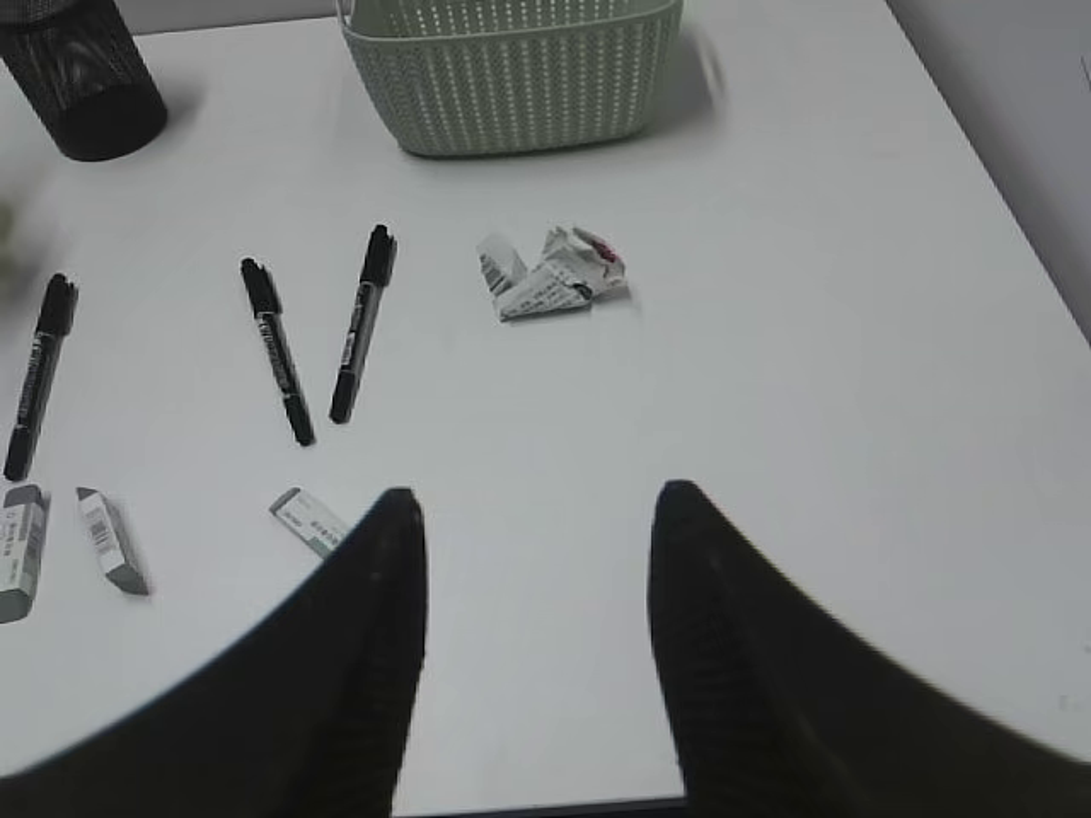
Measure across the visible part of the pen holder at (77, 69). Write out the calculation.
Physical size ≈ 7.6 cm
Opposite edges: (25, 97), (134, 43)
Size in pixels = √((134 − 25)² + (97 − 43)²) = 122 px
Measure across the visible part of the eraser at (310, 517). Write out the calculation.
Physical size ≈ 1.7 cm
Opposite edges: (296, 535), (322, 504)
Size in pixels = √((322 − 296)² + (535 − 504)²) = 40 px
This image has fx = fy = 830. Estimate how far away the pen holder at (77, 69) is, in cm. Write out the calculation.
Distance from the camera = focal length × physical size ÷ size in pixels = 830 × 7.6 ÷ 122 = 51.7 cm
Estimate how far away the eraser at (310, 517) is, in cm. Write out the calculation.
Distance from the camera = focal length × physical size ÷ size in pixels = 830 × 1.7 ÷ 40 = 35.3 cm
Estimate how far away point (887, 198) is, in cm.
47.8
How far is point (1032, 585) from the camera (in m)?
0.34
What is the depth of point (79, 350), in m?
0.46
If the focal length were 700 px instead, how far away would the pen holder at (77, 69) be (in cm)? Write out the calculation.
Distance from the camera = focal length × physical size ÷ size in pixels = 700 × 7.6 ÷ 122 = 43.6 cm
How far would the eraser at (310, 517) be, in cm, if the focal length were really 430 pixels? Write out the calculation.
Distance from the camera = focal length × physical size ÷ size in pixels = 430 × 1.7 ÷ 40 = 18.3 cm
